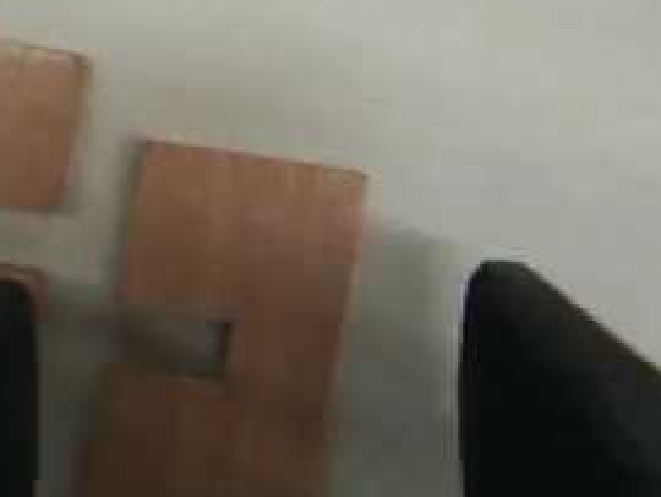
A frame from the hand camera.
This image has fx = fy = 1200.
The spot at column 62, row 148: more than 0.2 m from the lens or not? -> Nope.
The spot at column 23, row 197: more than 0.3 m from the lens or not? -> Nope.
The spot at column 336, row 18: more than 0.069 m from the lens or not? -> Yep.
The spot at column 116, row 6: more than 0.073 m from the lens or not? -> Yep.
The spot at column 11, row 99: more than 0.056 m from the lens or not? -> Yep.
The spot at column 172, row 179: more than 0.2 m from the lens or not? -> Nope.
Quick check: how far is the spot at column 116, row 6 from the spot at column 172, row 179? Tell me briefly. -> Best guess: 0.021 m.
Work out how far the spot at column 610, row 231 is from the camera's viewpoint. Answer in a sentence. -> It's roughly 0.143 m from the lens.
